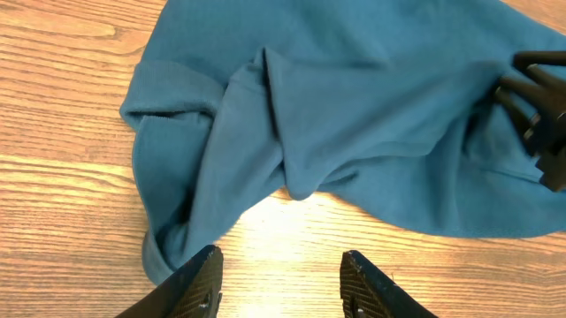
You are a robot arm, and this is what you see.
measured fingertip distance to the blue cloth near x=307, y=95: 200 millimetres
